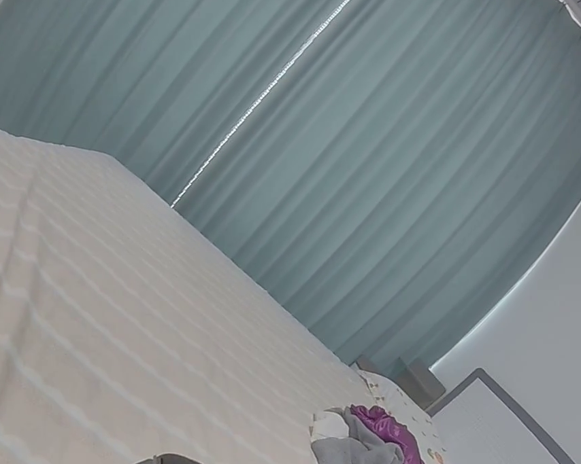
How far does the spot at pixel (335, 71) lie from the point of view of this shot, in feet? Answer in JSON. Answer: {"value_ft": 5.7}
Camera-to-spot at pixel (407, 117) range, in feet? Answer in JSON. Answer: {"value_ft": 5.9}
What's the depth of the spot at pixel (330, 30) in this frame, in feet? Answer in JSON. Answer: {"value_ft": 5.6}
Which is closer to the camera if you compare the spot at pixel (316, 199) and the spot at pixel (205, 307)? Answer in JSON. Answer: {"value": "spot at pixel (205, 307)"}
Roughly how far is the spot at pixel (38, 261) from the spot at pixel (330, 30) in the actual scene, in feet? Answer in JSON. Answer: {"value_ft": 5.8}
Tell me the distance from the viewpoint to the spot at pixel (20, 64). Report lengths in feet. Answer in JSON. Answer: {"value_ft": 5.0}
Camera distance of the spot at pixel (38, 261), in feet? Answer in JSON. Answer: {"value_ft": 1.3}
